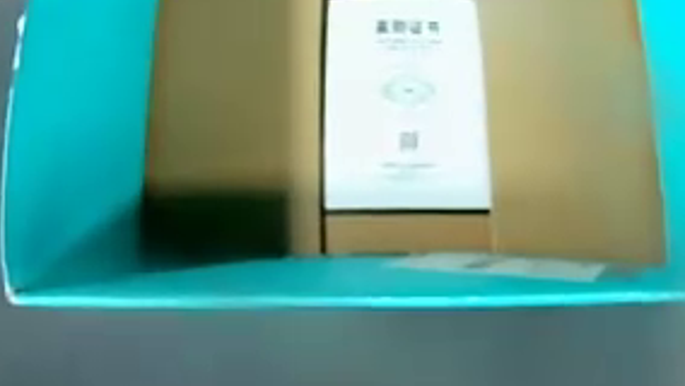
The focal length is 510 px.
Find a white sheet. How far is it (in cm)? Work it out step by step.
Location: (408, 104)
Edges: (326, 105), (482, 100)
Size in pixels = sqrt((482 - 326)^2 + (105 - 100)^2) = 156 px
Physical size: about 11.0 cm
Depth = focal length * physical size / size in pixels = 510 * 11.0 / 156 = 36.0 cm
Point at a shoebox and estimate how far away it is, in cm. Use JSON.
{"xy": [73, 59], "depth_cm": 23.5}
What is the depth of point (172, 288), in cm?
21.9
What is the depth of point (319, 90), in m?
0.343
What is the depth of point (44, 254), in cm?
22.2
